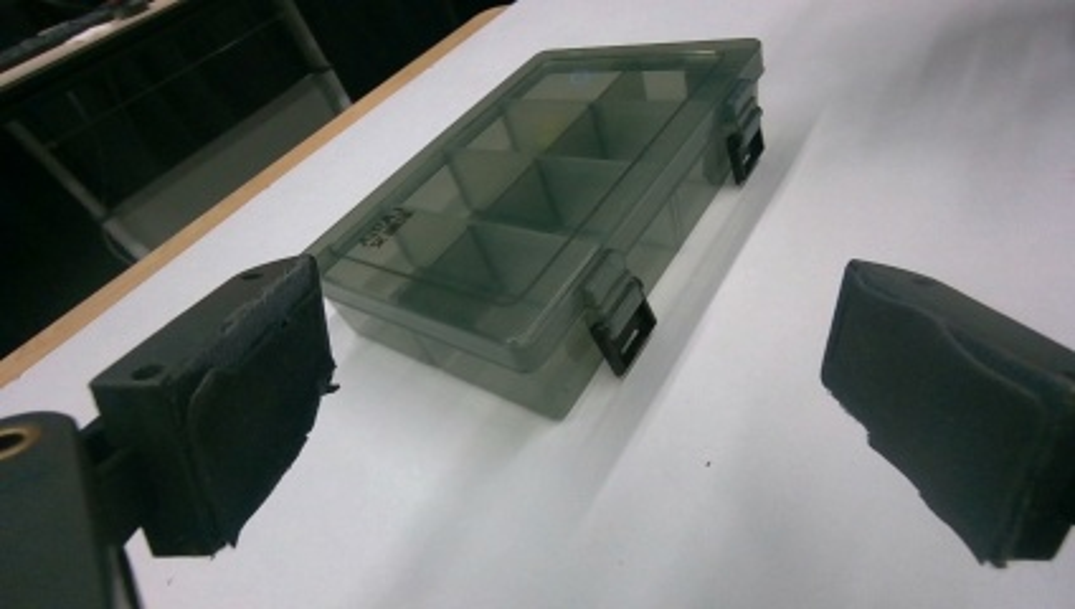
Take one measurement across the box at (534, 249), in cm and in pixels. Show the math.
True span: about 20.4 cm
Endpoints: (409, 354), (761, 60)
Span in the image = sqrt((761 - 409)^2 + (354 - 60)^2) = 459 px
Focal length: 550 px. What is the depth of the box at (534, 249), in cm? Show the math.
Distance = focal length * true span / span in the image = 550 * 20.4 / 459 = 24.4 cm
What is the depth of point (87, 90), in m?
1.455
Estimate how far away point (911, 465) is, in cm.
7.8
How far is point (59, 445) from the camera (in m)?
0.058
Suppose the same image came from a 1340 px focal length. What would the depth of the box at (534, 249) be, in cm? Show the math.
Distance = focal length * true span / span in the image = 1340 * 20.4 / 459 = 59.6 cm
